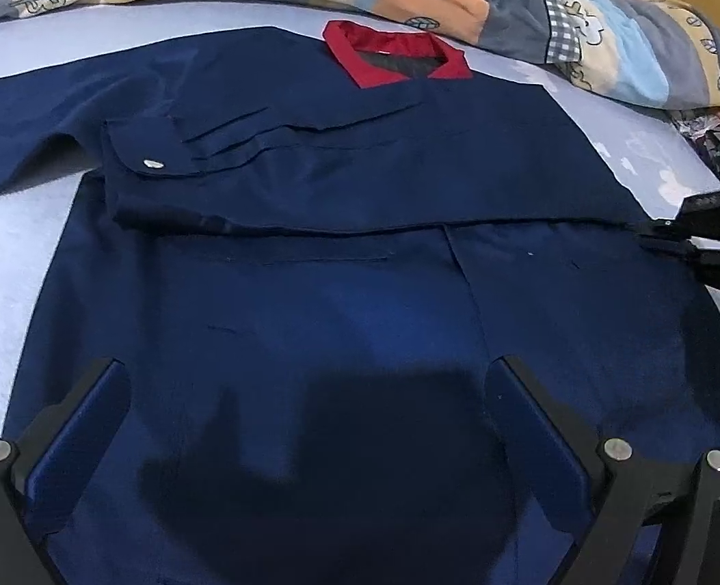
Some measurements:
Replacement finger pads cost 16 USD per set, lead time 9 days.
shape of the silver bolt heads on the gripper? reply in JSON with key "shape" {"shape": "round"}
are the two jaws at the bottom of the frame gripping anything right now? No, they're open with nothing visible between their pads except the dark fabric lying beyond them.
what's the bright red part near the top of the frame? It's the collar of the navy shirt.
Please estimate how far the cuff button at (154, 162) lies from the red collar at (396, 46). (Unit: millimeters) 353 millimetres
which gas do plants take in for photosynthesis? Plants take in carbon dioxide for photosynthesis.
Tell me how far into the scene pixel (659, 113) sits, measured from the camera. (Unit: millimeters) 608 millimetres
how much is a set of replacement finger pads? A set costs 16 USD.
